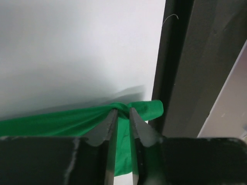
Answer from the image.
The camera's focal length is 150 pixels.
What is the separation between the fingertips and the green fabric at column 58, row 121? Reply in plain English.
=> 6.3 cm, roughly.
